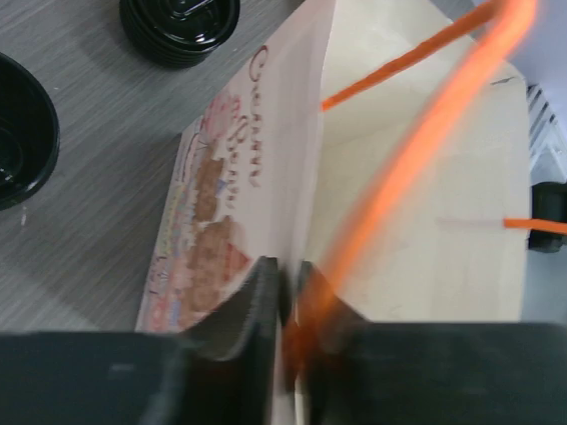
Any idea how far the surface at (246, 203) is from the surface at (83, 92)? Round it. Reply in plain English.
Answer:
Estimated: 25 centimeters.
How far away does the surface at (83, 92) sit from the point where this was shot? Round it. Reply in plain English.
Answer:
About 34 centimeters from the camera.
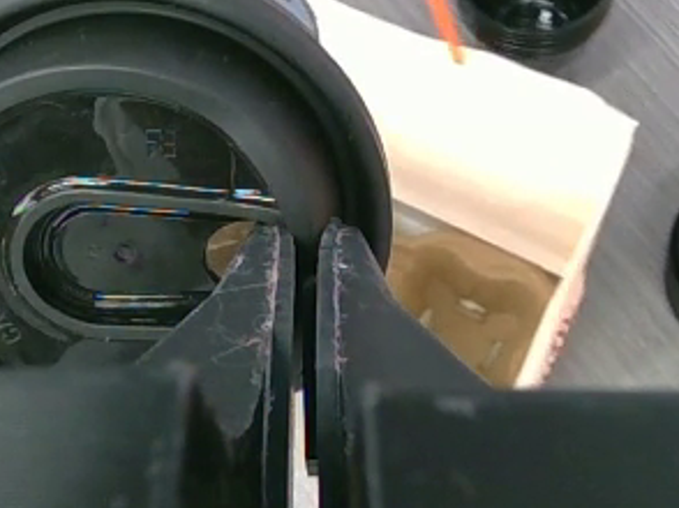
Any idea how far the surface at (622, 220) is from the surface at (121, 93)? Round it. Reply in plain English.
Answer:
Estimated: 47 centimeters.
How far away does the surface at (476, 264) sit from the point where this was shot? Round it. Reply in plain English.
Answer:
About 54 centimeters from the camera.
